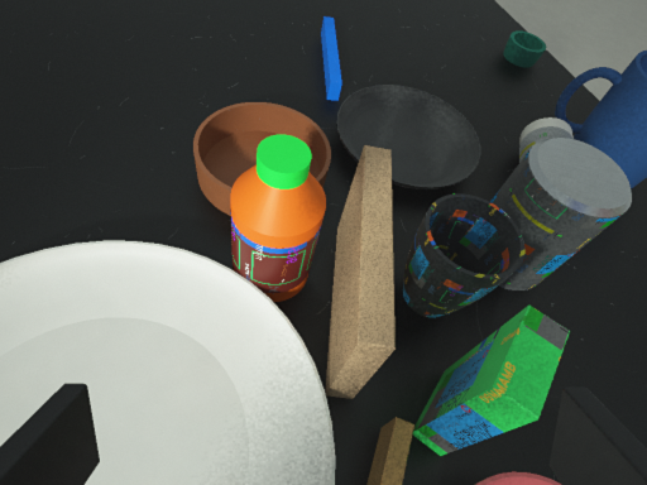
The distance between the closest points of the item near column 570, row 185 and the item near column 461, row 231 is 1.9 cm.
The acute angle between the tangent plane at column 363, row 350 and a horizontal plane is 89 degrees.
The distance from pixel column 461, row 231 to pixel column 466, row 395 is 13.6 cm.
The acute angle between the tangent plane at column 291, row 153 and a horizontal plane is 0 degrees.
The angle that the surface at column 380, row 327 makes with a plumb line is 90 degrees.
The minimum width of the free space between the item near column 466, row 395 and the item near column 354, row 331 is 4.4 cm.
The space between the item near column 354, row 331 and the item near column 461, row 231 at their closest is 2.5 cm.
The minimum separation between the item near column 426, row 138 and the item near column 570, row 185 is 4.0 cm.
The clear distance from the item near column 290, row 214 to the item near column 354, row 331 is 2.1 cm.
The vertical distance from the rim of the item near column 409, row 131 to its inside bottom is 1.6 cm.
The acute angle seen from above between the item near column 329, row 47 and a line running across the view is 87 degrees.
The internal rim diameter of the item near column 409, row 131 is 14.8 cm.
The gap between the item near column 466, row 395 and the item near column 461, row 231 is 2.9 cm.
